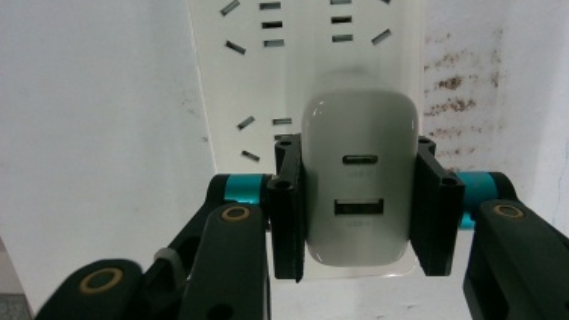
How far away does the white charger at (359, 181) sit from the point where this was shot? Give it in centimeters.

9 centimeters

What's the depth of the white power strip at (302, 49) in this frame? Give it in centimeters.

12 centimeters

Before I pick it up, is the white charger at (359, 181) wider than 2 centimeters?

Yes

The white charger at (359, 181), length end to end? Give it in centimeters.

5 centimeters

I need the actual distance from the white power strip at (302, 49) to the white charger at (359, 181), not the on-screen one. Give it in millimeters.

58 millimeters

